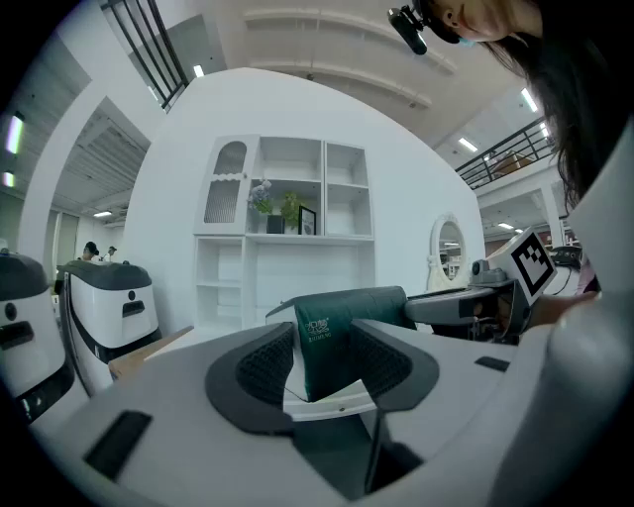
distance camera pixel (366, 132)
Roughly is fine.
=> The camera's distance to pixel (366, 132) comes out to 114 centimetres.
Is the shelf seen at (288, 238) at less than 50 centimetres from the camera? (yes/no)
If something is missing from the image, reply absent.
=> no
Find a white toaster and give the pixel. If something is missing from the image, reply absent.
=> absent
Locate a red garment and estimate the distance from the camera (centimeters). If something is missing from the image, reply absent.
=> absent
